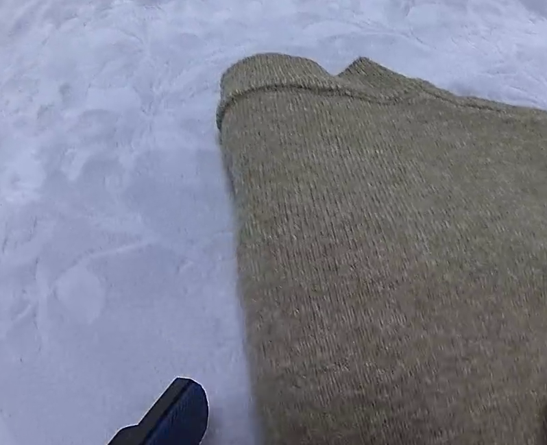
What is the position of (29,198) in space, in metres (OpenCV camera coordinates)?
(-0.111, -0.013, 0.168)

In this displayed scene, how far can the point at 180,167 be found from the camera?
0.570ft

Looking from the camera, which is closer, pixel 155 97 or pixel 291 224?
pixel 291 224

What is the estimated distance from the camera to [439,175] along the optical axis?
15.0 centimetres

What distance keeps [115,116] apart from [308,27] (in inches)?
4.47

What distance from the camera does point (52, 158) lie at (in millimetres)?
177

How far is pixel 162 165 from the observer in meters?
0.174

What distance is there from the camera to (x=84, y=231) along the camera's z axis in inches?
6.33

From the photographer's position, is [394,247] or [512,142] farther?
[512,142]

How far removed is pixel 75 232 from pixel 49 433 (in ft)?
0.253

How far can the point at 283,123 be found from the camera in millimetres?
165

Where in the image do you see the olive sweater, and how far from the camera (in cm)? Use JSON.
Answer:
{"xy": [465, 313], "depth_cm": 12.0}

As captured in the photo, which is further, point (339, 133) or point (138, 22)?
point (138, 22)

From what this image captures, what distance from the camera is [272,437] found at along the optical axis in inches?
4.52

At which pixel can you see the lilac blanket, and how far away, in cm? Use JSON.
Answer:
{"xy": [101, 79], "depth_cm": 19.9}

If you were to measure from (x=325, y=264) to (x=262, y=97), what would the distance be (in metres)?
0.081

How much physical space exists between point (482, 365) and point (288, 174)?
9.2 cm

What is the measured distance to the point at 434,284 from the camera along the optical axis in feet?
0.410

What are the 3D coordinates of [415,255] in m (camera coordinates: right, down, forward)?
(0.045, 0.010, 0.130)
